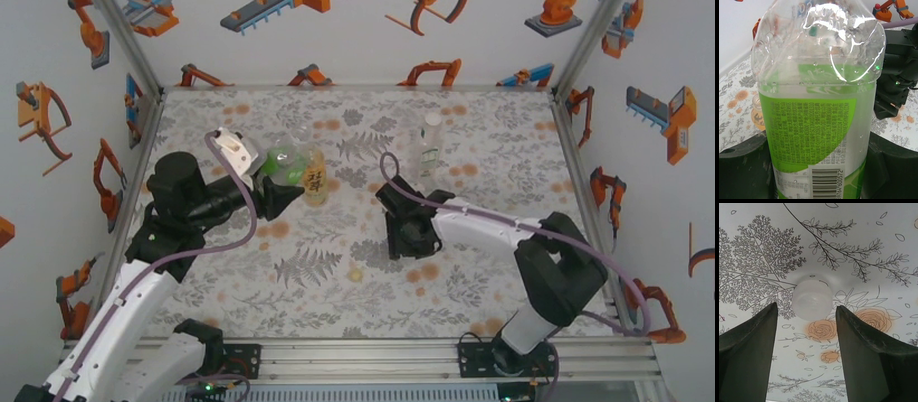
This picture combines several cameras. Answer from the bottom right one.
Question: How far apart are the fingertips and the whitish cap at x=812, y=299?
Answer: ~10 millimetres

